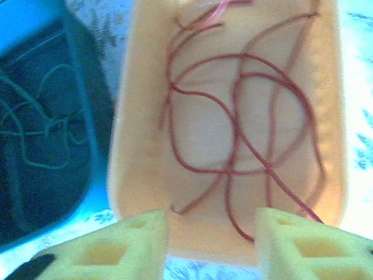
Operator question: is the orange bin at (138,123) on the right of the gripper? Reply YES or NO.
NO.
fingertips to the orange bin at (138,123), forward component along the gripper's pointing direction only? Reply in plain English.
To be level with the orange bin at (138,123), the gripper must still advance 0.141 metres.
